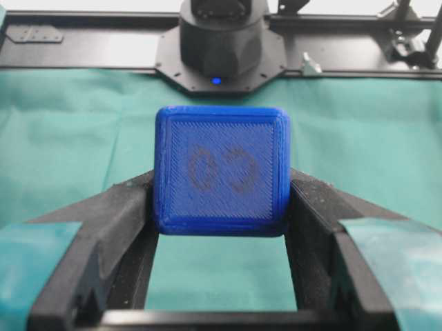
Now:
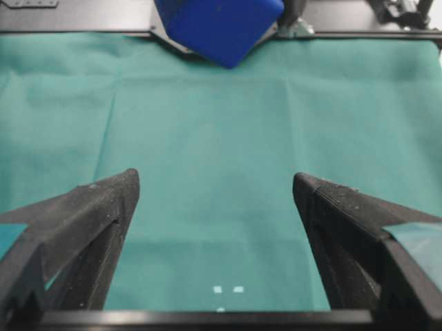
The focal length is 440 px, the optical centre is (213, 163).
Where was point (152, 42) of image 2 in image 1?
[157, 79]
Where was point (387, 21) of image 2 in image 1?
[395, 60]
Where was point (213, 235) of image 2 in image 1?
[217, 284]
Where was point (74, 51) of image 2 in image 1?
[78, 87]
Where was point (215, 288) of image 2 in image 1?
out of view
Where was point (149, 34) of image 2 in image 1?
[154, 71]
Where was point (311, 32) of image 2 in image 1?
[319, 70]
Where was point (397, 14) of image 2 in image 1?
[405, 53]
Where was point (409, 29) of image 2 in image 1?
[417, 69]
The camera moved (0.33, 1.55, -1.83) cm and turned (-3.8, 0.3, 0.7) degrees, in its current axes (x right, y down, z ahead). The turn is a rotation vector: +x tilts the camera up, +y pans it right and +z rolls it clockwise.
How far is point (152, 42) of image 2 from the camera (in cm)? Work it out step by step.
In image 1: (157, 79)
Lens distortion: small
Without the rotation = (157, 79) rotated by (3.8, -0.3, -0.7) degrees = (153, 49)
Disparity in y = 49 - 42 = 7 px, too small to triangulate
Depth by eye ≈ 66.0 cm
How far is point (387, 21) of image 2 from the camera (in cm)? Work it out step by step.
In image 1: (395, 60)
Lens distortion: small
Without the rotation = (395, 60) rotated by (3.8, -0.3, -0.7) degrees = (394, 27)
Disparity in x = 394 - 387 = 7 px, too small to triangulate
Depth by eye ≈ 70.8 cm
